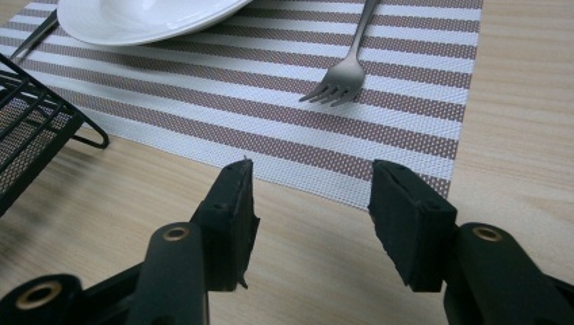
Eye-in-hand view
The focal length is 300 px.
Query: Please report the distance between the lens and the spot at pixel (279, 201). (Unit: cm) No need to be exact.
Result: 15 cm.
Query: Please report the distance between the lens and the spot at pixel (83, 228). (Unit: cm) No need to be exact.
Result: 16 cm.
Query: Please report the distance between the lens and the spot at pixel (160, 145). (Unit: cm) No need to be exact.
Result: 18 cm.
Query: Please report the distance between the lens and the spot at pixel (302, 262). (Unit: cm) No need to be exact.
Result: 13 cm.
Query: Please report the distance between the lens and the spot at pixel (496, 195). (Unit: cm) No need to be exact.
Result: 13 cm.
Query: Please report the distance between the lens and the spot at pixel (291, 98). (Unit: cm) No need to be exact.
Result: 18 cm.
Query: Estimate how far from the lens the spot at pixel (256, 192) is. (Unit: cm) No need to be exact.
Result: 15 cm.
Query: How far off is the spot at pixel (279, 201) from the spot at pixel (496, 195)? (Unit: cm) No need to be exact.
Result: 10 cm.
